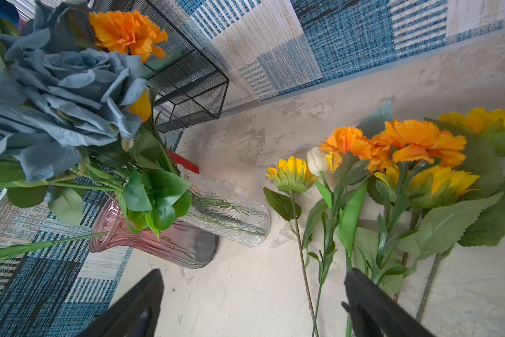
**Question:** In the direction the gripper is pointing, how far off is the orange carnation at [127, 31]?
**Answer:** 17.4 cm along the approach axis.

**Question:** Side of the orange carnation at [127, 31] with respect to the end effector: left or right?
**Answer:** left

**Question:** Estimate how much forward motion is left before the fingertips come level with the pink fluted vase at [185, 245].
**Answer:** Still 22.7 cm.

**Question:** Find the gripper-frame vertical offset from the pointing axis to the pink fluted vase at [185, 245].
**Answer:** The gripper's vertical error to the pink fluted vase at [185, 245], expressed in its own frame, is 21.1 cm down.

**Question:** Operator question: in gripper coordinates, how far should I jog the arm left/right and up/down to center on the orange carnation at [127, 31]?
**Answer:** It's 13.2 cm to the left and 11.8 cm up in the gripper's frame.

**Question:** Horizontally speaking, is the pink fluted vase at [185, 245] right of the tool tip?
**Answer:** No

